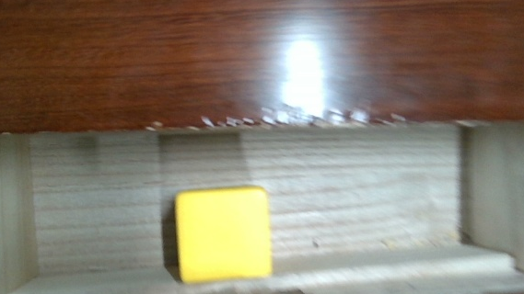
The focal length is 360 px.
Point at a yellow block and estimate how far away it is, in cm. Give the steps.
Pixel: (222, 222)
Opposite edges: (220, 188), (226, 279)
Span in pixels = sqrt((226 - 220)^2 + (279 - 188)^2) = 91 px
True span ≈ 5.2 cm
Distance = focal length * true span / span in pixels = 360 * 5.2 / 91 = 20.6 cm
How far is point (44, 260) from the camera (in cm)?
23.0
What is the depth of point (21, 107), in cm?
14.5
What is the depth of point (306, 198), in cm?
24.7
